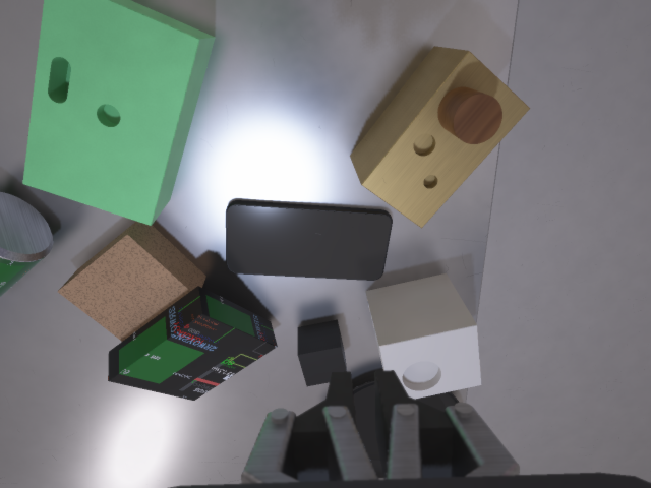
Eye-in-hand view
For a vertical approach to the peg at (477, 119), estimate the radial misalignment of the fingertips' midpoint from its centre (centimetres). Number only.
10

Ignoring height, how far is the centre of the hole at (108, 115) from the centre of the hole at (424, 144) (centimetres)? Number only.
20

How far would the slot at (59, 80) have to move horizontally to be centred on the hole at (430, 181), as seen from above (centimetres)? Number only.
24

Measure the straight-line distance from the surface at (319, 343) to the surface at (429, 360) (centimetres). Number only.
10

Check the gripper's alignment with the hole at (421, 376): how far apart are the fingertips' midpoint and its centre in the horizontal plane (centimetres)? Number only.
17

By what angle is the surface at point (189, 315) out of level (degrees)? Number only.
64

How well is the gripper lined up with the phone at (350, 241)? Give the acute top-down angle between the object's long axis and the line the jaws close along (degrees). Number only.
7

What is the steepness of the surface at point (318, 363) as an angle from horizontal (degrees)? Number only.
0

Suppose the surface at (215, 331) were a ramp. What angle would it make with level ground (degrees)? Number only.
25

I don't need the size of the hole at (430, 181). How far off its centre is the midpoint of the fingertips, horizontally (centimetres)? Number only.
7

